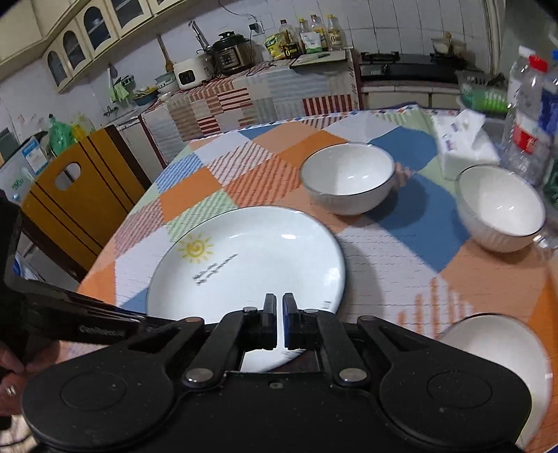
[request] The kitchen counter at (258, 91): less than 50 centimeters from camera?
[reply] nope
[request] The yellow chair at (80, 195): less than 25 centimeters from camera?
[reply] nope
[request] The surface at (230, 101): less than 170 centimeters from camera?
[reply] yep
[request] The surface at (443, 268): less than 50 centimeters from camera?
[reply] yep
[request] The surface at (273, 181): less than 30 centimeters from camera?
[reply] nope
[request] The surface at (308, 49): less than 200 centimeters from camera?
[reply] yep
